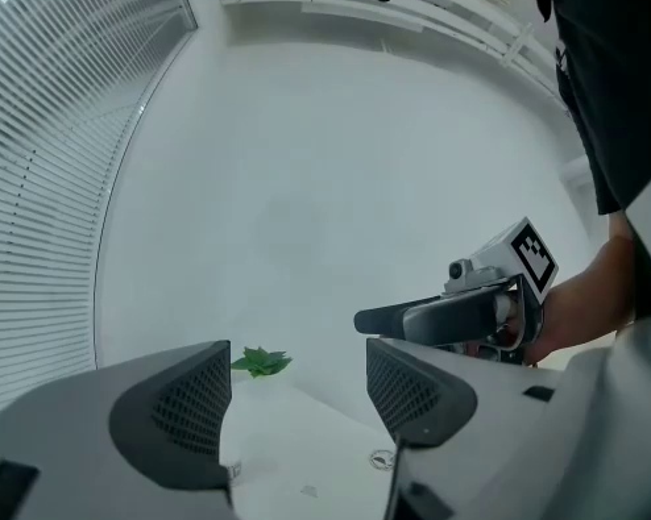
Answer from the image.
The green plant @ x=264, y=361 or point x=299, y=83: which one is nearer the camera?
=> The green plant @ x=264, y=361.
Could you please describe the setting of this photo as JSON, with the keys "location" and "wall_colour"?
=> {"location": "indoors", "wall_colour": "white"}
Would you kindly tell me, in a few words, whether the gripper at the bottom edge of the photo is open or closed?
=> It is open.
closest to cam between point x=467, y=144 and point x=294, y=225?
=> Point x=294, y=225.
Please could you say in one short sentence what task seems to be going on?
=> A person seems to be using hand-held grippers near a white surface, but the exact task isn't clear.
